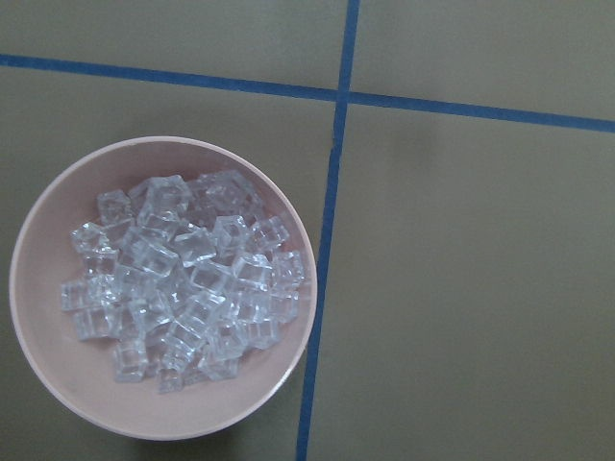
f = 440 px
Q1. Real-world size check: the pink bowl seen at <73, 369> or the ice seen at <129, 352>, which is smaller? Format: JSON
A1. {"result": "ice"}

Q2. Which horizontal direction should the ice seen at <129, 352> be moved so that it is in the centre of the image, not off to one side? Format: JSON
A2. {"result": "right"}

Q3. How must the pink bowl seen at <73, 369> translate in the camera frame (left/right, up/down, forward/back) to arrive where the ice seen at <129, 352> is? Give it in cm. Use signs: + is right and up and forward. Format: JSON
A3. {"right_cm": 3.0, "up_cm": 0.5, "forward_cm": 2.5}

